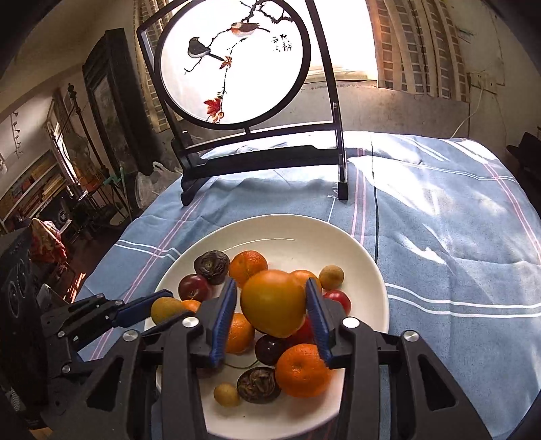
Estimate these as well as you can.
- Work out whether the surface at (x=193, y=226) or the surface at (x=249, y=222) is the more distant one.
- The surface at (x=193, y=226).
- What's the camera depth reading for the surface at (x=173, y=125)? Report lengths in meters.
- 0.388 m.
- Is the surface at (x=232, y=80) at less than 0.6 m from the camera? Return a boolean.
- True
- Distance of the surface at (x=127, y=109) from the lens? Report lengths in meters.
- 1.017 m.
